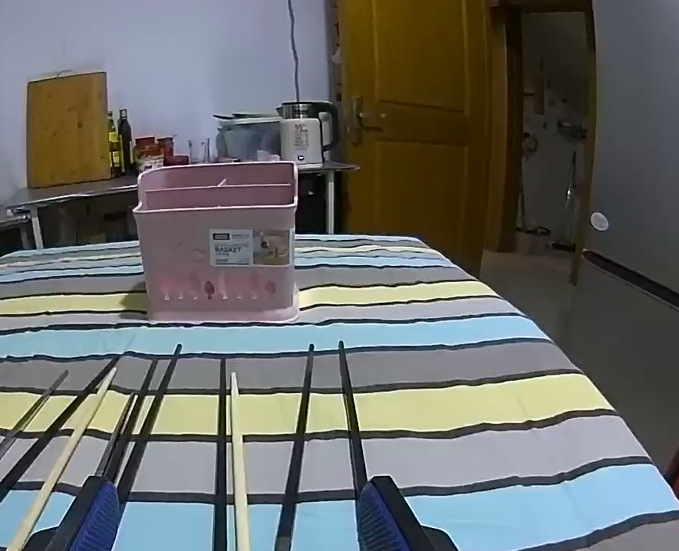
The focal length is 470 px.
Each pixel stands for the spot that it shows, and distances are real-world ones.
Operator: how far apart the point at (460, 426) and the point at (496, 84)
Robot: About 339.2 cm, straight-line.
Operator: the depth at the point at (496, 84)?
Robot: Maybe 312.3 cm.
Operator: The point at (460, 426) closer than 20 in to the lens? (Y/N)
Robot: Y
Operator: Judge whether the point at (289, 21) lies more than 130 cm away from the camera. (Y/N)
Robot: Y
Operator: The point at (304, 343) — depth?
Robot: Close to 38.2 cm.
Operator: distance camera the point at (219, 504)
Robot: Maybe 21.3 cm.
